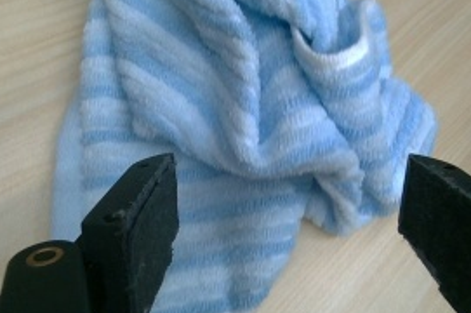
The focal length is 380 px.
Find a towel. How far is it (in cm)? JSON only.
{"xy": [254, 105], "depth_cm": 13.7}
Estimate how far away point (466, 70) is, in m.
0.281
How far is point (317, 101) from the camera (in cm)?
13.4
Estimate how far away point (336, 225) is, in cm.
18.0
